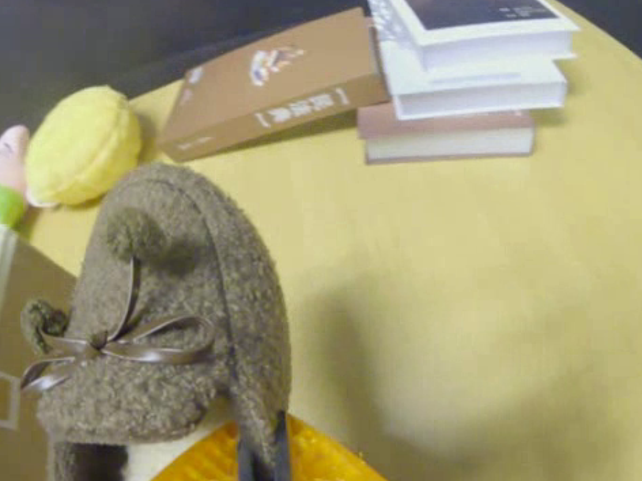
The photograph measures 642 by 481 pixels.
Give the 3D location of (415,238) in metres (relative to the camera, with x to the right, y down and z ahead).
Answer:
(0.083, -0.002, 0.386)

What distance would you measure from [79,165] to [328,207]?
291mm

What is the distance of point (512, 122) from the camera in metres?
0.38

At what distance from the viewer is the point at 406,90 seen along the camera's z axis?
0.39 m

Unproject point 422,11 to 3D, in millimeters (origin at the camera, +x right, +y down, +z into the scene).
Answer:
(112, -272, 401)

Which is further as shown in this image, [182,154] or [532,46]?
[182,154]

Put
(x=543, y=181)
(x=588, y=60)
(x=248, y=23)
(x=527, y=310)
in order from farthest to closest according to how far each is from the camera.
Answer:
(x=248, y=23), (x=588, y=60), (x=543, y=181), (x=527, y=310)

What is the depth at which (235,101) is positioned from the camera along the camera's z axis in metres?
0.47

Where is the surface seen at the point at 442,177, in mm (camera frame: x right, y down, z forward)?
(117, -69, 413)

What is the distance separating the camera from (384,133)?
16.13 inches

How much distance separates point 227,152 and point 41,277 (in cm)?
27.9

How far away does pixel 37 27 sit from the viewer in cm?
61.6

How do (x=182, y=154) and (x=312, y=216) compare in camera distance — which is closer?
(x=312, y=216)

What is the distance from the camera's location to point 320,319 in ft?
1.20

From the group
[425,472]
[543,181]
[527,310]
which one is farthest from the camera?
[543,181]

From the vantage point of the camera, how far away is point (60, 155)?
0.45 metres

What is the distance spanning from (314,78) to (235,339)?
0.38 meters

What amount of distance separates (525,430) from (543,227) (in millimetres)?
195

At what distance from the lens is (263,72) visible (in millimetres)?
482

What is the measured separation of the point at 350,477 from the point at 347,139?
0.41 meters

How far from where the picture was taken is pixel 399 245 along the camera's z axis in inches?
15.22

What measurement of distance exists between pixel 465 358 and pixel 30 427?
0.32 m
